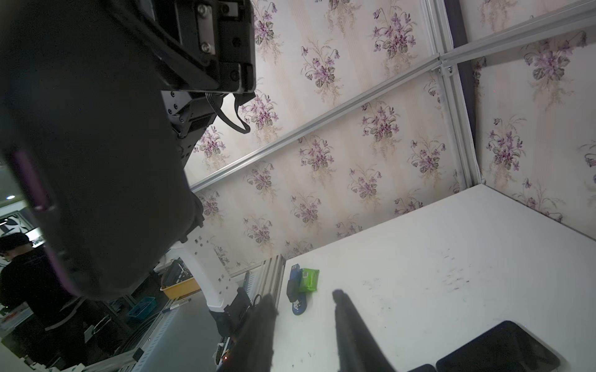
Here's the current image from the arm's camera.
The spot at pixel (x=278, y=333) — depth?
21.3 in
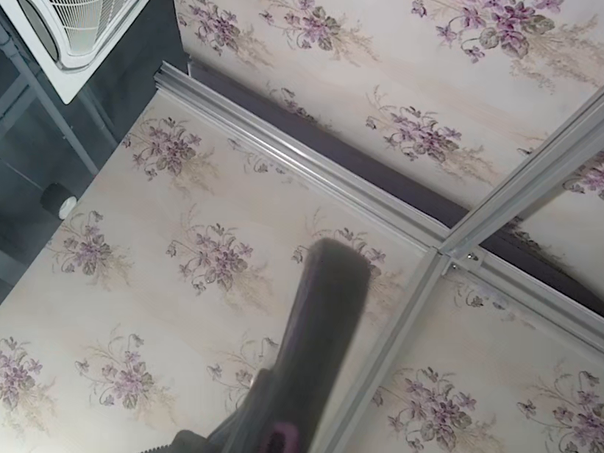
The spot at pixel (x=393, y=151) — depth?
32.6 in
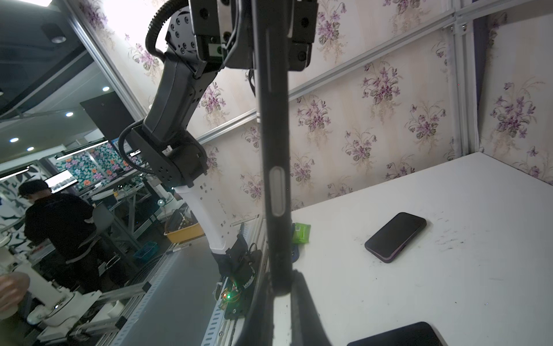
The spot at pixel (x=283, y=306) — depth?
18.3 in
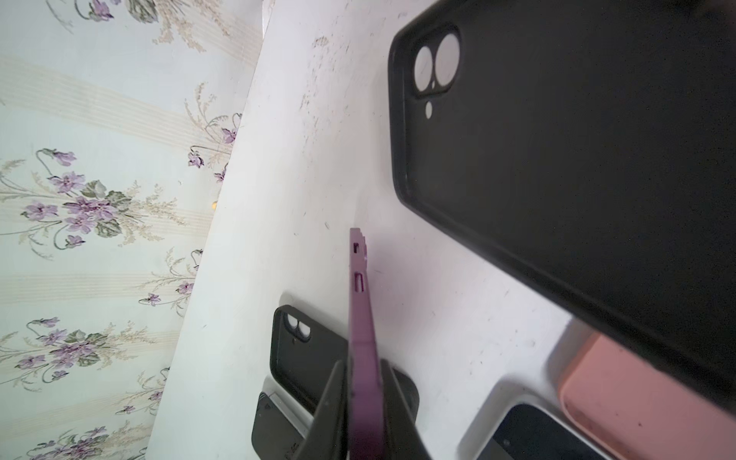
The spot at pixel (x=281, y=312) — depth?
10.3 in
